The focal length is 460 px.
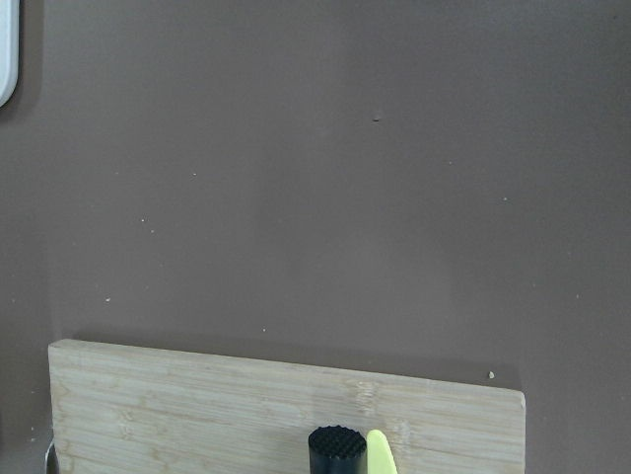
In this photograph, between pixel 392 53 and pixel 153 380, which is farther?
pixel 153 380

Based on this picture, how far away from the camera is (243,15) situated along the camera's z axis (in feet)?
0.974

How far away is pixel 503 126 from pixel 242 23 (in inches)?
6.96

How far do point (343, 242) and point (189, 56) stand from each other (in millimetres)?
166

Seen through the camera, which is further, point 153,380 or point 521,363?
point 153,380

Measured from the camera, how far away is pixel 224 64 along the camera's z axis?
30.3 centimetres

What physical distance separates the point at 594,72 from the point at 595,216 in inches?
2.89

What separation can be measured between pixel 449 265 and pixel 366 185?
0.221 ft

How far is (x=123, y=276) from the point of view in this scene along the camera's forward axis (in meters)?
0.341

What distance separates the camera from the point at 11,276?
1.253ft

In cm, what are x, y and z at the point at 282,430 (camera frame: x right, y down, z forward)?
(-2.1, 12.0, 28.3)

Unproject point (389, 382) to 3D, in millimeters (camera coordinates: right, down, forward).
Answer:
(42, 84, 259)

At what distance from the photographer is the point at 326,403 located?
272mm

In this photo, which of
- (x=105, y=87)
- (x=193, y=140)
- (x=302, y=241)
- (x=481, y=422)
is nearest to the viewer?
(x=481, y=422)

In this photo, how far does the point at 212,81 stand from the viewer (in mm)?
307

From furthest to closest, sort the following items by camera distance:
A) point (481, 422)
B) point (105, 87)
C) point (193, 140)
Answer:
point (105, 87)
point (193, 140)
point (481, 422)

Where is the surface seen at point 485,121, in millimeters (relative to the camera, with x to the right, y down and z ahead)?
(93, -62, 250)

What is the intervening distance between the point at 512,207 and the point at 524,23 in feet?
0.321

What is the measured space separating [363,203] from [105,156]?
0.201 m

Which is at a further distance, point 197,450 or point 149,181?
point 149,181

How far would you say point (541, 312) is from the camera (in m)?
0.246

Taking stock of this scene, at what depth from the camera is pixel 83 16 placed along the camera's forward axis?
0.341 metres

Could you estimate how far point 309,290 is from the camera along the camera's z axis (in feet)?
0.954
